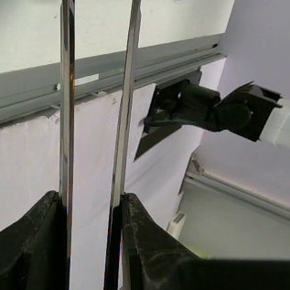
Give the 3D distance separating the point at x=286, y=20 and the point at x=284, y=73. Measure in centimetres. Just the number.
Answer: 11
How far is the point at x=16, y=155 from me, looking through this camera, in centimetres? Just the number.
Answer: 28
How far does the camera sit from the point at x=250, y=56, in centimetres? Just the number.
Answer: 80
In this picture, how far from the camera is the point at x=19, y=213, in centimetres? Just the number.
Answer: 31
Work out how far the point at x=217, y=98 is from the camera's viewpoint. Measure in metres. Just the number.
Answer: 0.56
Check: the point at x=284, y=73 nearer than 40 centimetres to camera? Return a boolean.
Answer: false
